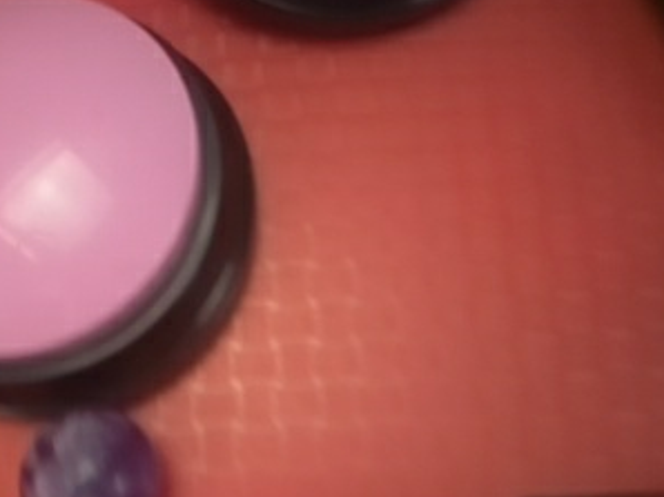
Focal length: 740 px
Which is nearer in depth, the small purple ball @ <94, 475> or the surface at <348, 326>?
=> the small purple ball @ <94, 475>
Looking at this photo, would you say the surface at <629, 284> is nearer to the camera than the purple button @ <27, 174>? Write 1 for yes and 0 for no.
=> 0
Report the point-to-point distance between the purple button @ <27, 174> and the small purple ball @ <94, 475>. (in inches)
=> about 2.1 inches
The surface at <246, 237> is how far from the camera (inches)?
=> about 5.9 inches
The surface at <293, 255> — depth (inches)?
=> about 6.2 inches
